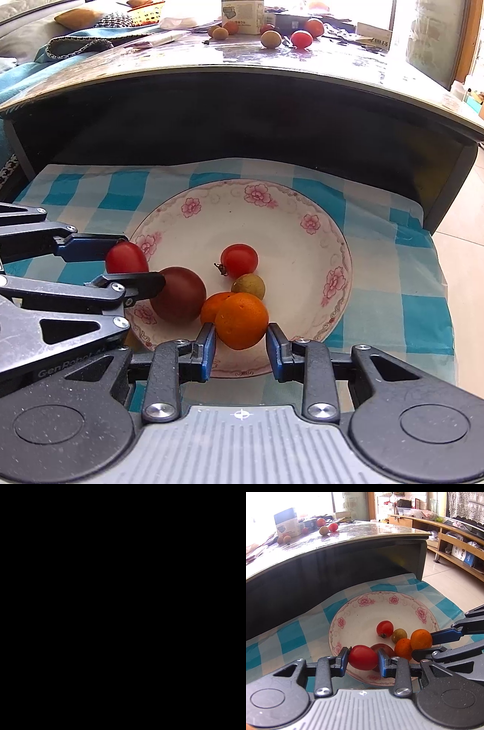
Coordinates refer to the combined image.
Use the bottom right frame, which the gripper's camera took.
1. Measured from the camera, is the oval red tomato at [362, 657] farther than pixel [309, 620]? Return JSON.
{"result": false}
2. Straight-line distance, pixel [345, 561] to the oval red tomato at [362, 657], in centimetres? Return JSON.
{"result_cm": 18.5}
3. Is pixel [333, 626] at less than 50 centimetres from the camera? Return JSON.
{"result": true}
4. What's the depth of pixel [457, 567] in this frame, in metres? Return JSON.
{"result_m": 1.059}
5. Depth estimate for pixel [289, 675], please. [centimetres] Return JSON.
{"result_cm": 7.2}
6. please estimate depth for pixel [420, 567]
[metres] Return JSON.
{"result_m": 0.357}
